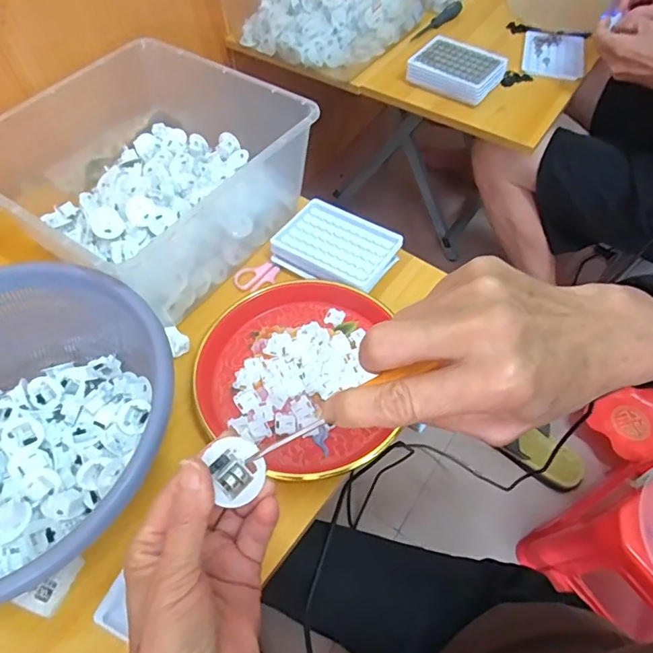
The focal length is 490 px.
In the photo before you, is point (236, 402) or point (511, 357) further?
point (236, 402)

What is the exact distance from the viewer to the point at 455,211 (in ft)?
4.11

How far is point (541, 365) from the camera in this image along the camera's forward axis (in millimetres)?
192

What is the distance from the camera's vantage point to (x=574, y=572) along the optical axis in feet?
2.52

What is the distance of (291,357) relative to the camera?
1.736ft

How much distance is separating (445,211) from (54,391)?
1040mm

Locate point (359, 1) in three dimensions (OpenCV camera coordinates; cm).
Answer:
(5.7, -55.7, 84.6)

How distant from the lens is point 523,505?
91.7cm

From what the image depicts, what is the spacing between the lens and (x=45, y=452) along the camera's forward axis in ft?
1.50

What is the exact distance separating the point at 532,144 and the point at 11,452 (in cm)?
75.5

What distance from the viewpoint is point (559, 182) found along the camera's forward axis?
0.81m

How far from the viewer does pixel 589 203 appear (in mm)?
809

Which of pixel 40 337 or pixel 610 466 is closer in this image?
pixel 40 337

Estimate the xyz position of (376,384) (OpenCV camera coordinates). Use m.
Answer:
(0.021, 0.024, 0.209)

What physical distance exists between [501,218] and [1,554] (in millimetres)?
875

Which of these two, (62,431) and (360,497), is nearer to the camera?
(62,431)

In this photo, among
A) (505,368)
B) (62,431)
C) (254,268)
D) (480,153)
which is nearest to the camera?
(505,368)

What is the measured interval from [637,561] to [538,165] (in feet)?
1.97

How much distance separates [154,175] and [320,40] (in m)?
0.43

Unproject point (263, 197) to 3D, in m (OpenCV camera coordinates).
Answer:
(-0.079, -0.161, 0.618)

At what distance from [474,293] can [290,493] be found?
0.32 m

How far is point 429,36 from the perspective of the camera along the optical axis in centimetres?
88.5

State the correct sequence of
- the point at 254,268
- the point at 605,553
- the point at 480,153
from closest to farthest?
the point at 254,268 → the point at 605,553 → the point at 480,153
